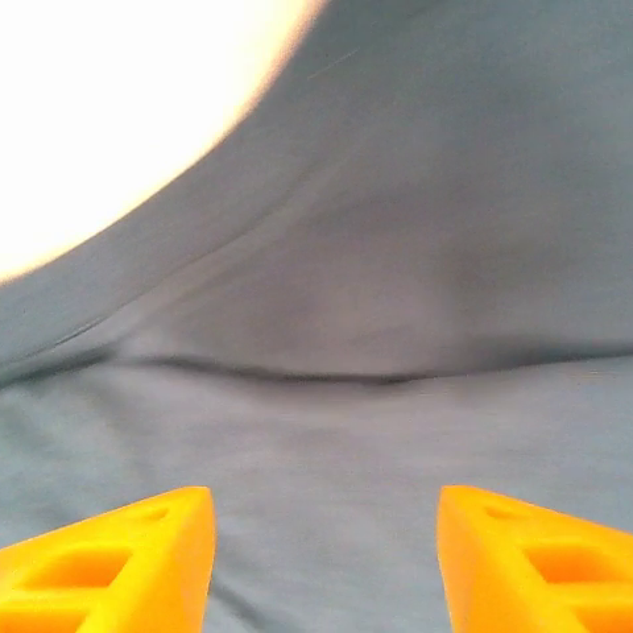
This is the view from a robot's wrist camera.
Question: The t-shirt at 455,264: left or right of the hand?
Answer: right

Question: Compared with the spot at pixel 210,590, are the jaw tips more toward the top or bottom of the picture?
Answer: top

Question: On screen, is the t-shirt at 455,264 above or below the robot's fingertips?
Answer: above

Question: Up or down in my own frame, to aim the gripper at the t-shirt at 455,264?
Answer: up

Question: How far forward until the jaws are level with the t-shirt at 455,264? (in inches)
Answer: 1.6

